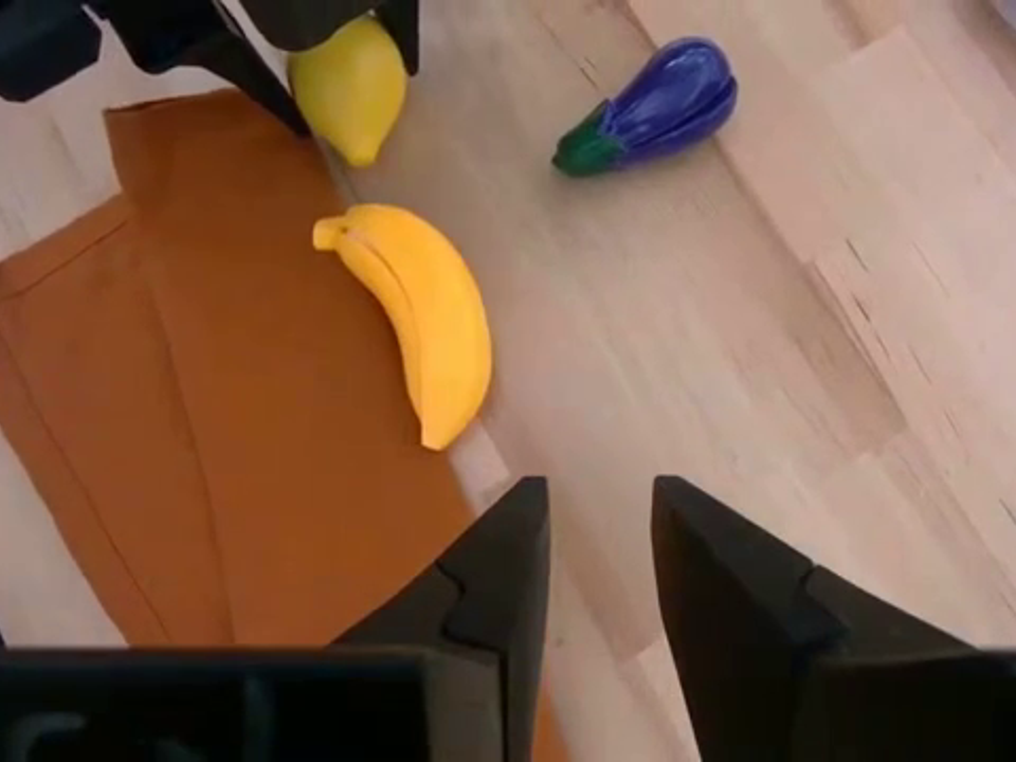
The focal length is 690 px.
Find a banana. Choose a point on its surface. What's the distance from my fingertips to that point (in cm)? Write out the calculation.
Where the fingertips would meet: at (613, 502), depth ≈ 10.9 cm
Banana: at (403, 257), depth ≈ 24.6 cm
Forward = object depth − fingertip depth = 24.6 − 10.9 = 13.7 cm
Right of the fingertips ≈ -6.2 cm
Down from the fingertips ≈ -6.5 cm
Distance = √(forward² + right² + down²) = √(13.7² + (-6.2)² + (-6.5)²) = 16.4 cm
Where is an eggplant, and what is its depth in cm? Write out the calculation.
Location: (669, 109)
Opposite edges: (594, 174), (724, 56)
Size in pixels = √((724 − 594)² + (174 − 56)²) = 176 px
True size ≈ 6.5 cm
Distance = focal length × true size ÷ size in pixels = 690 × 6.5 ÷ 176 = 25.5 cm
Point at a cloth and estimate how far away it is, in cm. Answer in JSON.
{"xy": [180, 356], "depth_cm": 26.4}
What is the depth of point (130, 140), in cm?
25.9
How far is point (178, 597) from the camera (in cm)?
25.5
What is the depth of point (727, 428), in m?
0.262
